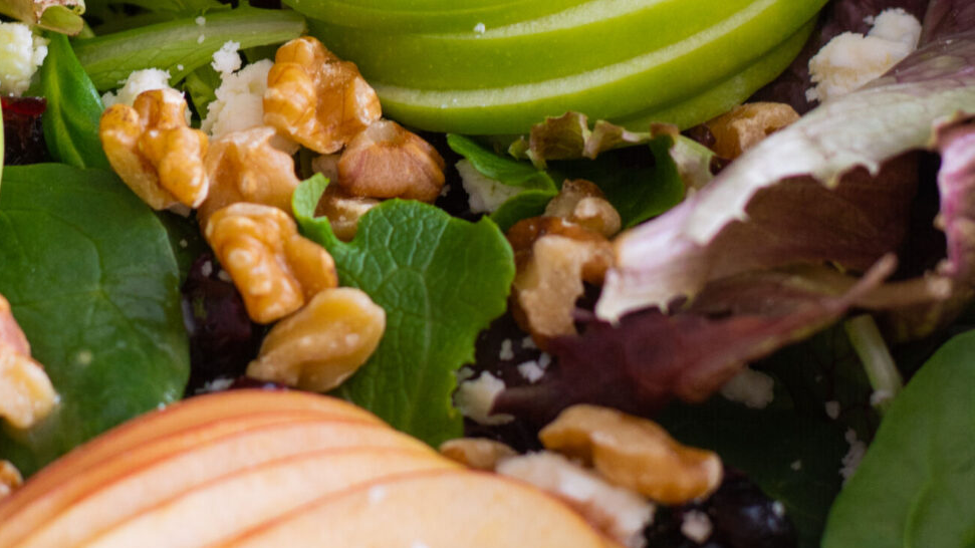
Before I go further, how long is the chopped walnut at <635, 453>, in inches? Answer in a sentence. That's around 0.9 inches.
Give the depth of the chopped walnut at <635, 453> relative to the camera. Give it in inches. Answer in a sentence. It's 13.1 inches away.
